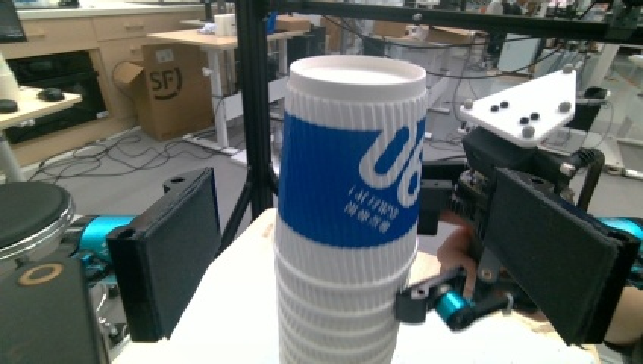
Question: I'm curious how wide the blue-and-white ribbed paper cup is.
Answer: 6.1 cm

Question: What would the blue-and-white ribbed paper cup measure tip to tip?
Answer: 12.7 cm

Question: From this vantage point, how far off is the blue-and-white ribbed paper cup?
Answer: 11.4 cm

